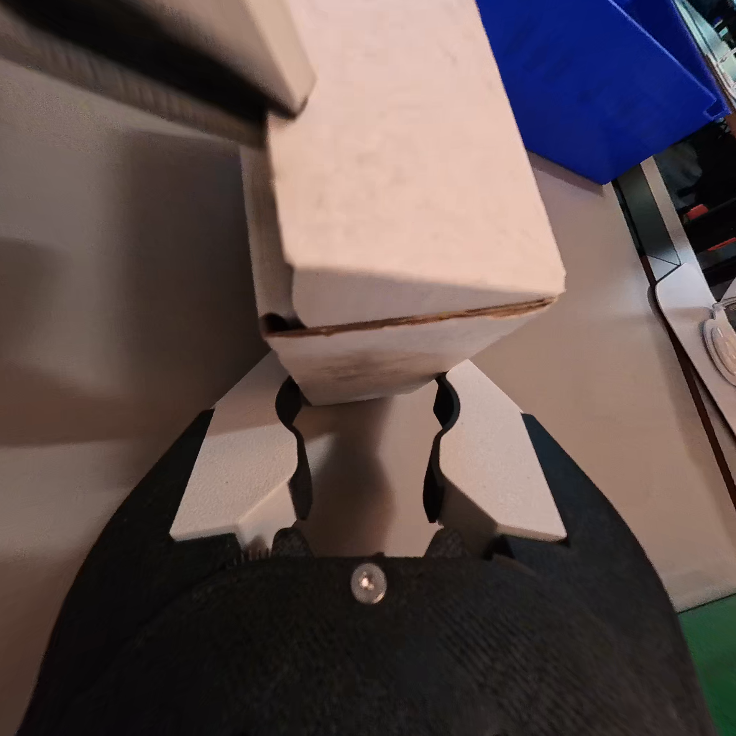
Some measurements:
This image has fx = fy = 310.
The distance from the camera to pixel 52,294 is 5 in.
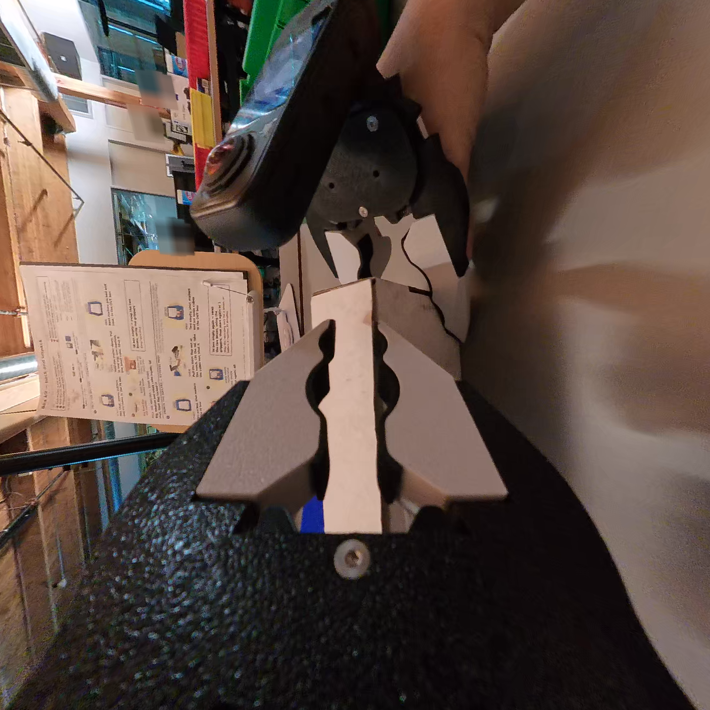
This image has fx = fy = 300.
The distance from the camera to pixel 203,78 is 68 in.
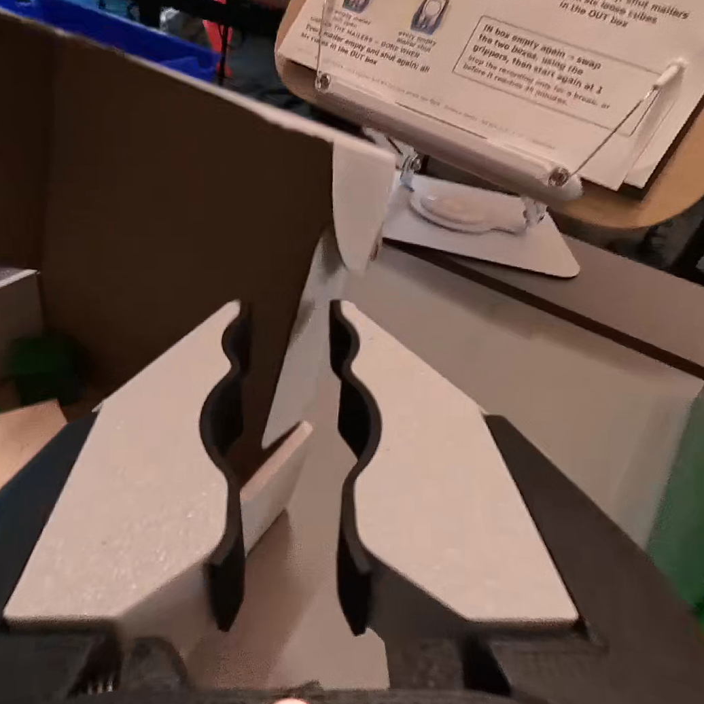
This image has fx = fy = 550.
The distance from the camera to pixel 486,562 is 3 in.
